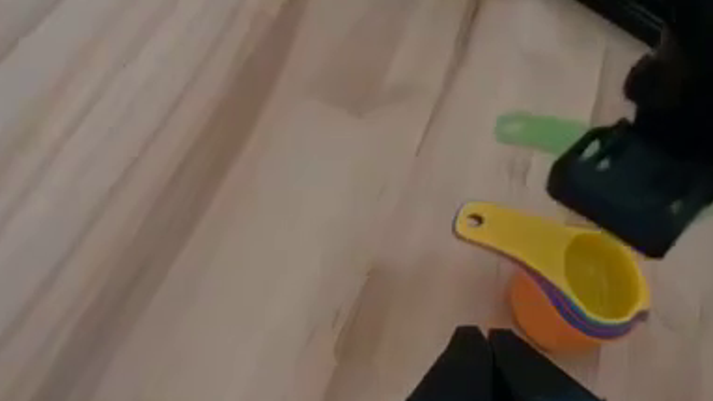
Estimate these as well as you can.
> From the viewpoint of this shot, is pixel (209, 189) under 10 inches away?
No
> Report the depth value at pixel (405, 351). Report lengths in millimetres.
386 millimetres
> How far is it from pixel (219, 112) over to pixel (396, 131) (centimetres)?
12.8 centimetres
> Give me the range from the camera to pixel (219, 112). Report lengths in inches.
17.0 inches
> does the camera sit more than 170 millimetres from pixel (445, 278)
Yes
